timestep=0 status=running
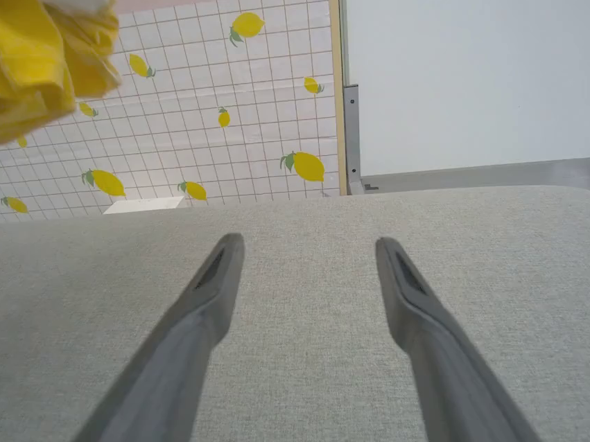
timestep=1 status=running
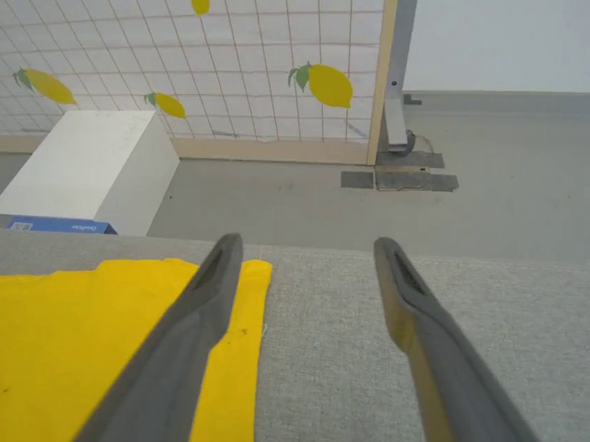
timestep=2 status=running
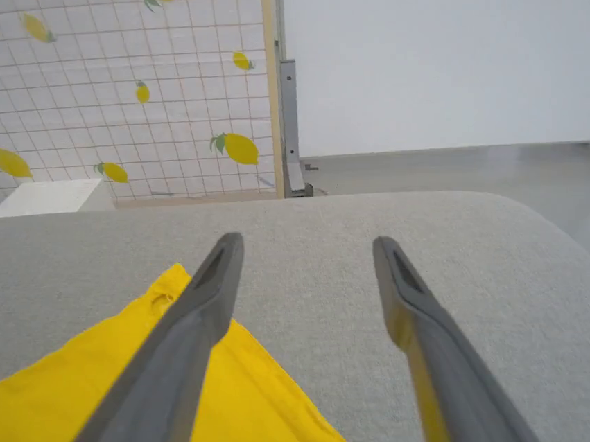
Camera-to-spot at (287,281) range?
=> Close to 0.292 metres.
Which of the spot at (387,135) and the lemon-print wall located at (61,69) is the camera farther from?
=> The spot at (387,135), it's more distant.
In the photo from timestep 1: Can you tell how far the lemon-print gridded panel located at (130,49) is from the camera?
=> It's roughly 0.622 metres from the lens.
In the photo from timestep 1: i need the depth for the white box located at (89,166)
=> The camera is 0.653 metres from the white box located at (89,166).
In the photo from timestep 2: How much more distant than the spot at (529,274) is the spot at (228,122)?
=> Depth difference is 0.541 metres.
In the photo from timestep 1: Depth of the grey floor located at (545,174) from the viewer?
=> The camera is 0.738 metres from the grey floor located at (545,174).
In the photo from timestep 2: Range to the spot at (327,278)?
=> It's 0.294 metres away.
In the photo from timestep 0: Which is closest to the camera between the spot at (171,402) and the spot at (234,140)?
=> the spot at (171,402)
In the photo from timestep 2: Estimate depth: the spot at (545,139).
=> 1.139 metres from the camera.
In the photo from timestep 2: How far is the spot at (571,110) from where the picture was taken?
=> 1.078 metres from the camera.
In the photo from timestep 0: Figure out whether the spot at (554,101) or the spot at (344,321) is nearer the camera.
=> The spot at (344,321) is nearer the lens.
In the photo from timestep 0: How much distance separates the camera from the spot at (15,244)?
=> Looks like 0.425 metres.
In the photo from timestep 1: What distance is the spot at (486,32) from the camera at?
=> Its depth is about 0.690 metres.
